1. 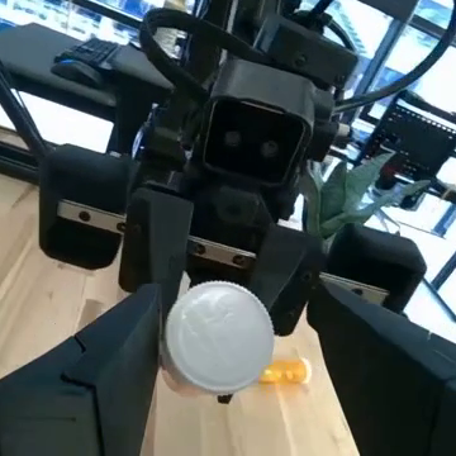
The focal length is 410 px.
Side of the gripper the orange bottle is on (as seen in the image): right
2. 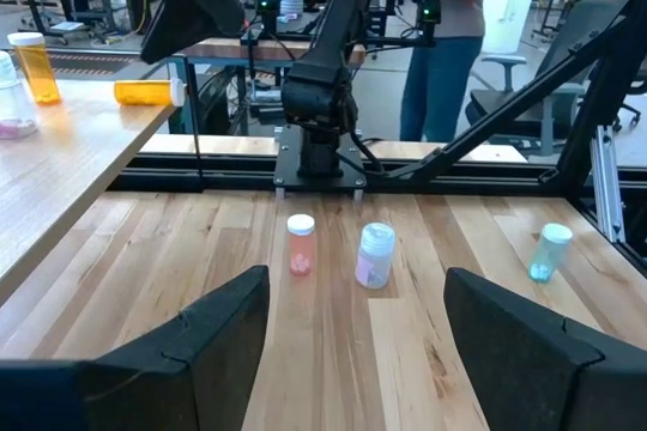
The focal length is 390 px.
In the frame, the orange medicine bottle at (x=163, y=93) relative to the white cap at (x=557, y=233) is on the left.
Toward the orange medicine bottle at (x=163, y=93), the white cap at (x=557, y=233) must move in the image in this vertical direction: up.
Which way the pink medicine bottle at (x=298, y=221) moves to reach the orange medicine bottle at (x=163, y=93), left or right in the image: left.
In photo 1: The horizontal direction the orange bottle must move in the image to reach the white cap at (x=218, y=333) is left.
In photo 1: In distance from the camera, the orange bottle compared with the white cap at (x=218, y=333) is farther.
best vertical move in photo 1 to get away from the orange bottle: up
